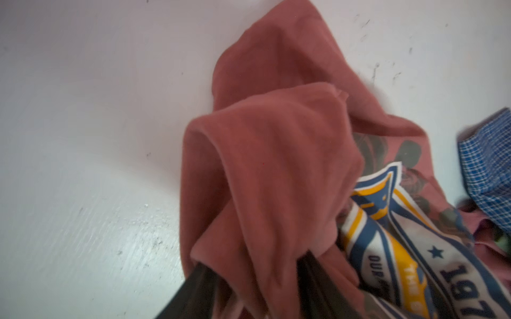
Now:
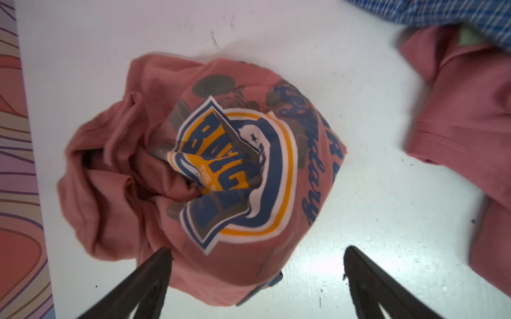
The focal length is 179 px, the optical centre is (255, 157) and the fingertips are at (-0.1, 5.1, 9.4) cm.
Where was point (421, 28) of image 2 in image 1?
[481, 212]
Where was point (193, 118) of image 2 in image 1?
[377, 177]
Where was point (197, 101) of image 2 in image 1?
[391, 157]
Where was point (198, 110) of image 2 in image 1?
[385, 168]
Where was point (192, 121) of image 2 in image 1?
[375, 180]
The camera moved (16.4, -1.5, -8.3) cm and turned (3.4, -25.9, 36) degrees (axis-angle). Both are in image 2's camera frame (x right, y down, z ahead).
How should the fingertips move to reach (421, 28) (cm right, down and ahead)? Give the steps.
Same point in image 1: (481, 212)
Lens distortion: small
With the camera's turn undone = (481, 212) rotated by (-3.4, 25.9, -36) degrees = (1021, -131)
Disparity in x = 1021 - 421 = 600 px
Pixels from centre = 1021 - 255 = 766 px
Depth = (focal length × move right - pixels from centre × move ahead) / disparity = (179 × 16.4 - 766 × (-8.3)) / 600 = (2935.6 - (-6357.8)) / 600 = 9293.4 / 600 = 15.5 cm
Right of the camera ≈ 14.4 cm
Down from the camera ≈ -10.5 cm
From the fingertips = (right, down, depth) - fingertips = (14.4, -10.5, 15.5) - (-0.1, 5.1, 9.4) = (14.5, -15.6, 6.1) cm
Would the fingertips close on that exact spot? no
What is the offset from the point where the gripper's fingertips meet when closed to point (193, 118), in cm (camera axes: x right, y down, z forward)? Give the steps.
Same point in image 1: (377, 177)
Lens distortion: small
With the camera's turn undone = (377, 177) rotated by (-3.4, 25.9, -36) degrees = (539, 44)
Disparity in x = 539 - 193 = 346 px
Pixels from centre = 539 - 255 = 284 px
Depth = (focal length × move right - pixels from centre × move ahead) / disparity = (179 × 16.4 - 284 × (-8.3)) / 346 = (2935.6 - (-2357.2)) / 346 = 5292.8 / 346 = 15.3 cm
Right of the camera ≈ -5.4 cm
Down from the camera ≈ -3.1 cm
From the fingertips = (right, down, depth) - fingertips = (-5.4, -3.1, 15.3) - (-0.1, 5.1, 9.4) = (-5.3, -8.2, 5.9) cm
Would the fingertips close on that exact spot? no
